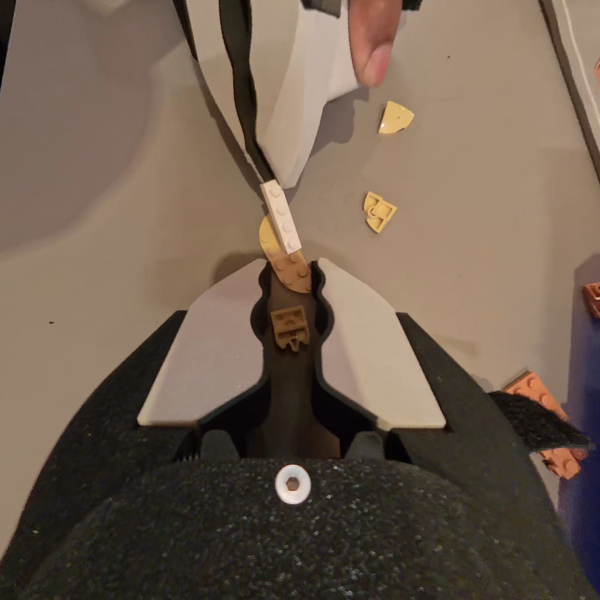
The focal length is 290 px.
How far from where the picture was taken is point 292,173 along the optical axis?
11.2cm

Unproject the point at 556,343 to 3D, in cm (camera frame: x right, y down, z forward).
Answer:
(12.2, 2.0, 14.4)

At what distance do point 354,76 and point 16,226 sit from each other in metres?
0.180

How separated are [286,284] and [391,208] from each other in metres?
0.066

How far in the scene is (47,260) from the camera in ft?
0.475

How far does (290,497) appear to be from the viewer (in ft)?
0.187

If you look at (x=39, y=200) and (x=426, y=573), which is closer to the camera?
(x=426, y=573)

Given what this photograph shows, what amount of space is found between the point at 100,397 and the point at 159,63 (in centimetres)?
18.7

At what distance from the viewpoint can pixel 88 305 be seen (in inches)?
5.62

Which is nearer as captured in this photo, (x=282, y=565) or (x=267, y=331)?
(x=282, y=565)

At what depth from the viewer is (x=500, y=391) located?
0.138m

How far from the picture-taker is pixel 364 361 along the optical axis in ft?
0.261

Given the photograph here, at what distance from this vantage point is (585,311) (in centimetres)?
14.6

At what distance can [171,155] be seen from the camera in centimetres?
15.2

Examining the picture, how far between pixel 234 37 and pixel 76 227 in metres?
0.120

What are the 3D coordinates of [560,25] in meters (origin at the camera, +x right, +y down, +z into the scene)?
(0.146, -0.155, 0.158)

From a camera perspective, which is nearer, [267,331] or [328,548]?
[328,548]

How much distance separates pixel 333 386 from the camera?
0.238ft

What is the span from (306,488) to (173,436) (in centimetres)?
2.9

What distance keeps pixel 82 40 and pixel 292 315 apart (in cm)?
20.3

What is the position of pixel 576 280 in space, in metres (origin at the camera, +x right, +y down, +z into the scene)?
(0.136, -0.010, 0.148)

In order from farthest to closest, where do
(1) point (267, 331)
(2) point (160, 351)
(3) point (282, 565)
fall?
(1) point (267, 331) → (2) point (160, 351) → (3) point (282, 565)

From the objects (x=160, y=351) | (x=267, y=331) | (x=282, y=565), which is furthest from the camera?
(x=267, y=331)
